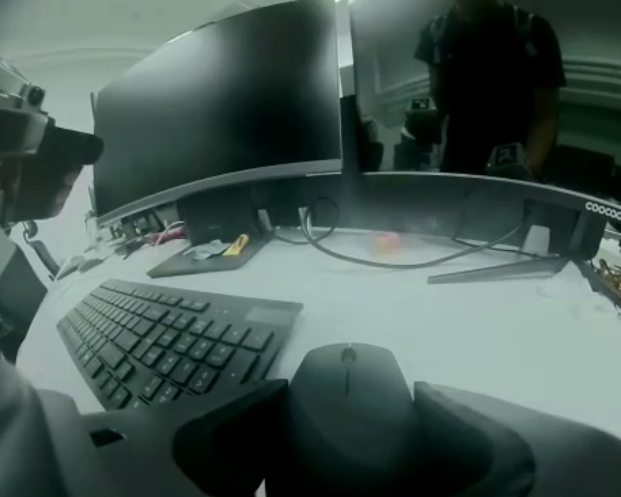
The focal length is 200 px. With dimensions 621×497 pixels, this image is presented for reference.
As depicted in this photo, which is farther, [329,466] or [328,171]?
[328,171]

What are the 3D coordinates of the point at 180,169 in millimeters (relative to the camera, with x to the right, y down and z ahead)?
(-219, -136, 325)

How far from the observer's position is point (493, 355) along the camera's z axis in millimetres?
97

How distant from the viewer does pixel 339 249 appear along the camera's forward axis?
341 mm

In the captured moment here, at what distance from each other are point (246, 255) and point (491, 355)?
1.145 feet

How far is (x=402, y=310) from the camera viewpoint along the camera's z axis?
0.552ft

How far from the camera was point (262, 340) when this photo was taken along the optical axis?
0.127 metres

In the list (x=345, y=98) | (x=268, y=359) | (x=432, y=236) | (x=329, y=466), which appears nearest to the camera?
(x=329, y=466)

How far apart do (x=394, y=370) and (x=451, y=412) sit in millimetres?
47

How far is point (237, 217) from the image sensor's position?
429 millimetres

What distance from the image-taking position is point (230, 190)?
41.0cm

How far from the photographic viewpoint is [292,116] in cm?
28.2

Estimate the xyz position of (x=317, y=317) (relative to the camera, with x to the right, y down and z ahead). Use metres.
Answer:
(0.005, 0.063, 0.182)

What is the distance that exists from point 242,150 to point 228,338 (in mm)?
273

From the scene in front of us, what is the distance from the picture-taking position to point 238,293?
0.806ft

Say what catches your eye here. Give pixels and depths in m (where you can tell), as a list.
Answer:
- black mouse [345, 436]: 0.065 m
- cable [367, 262]

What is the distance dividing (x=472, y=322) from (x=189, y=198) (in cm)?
51.6

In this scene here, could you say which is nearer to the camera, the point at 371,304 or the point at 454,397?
the point at 454,397
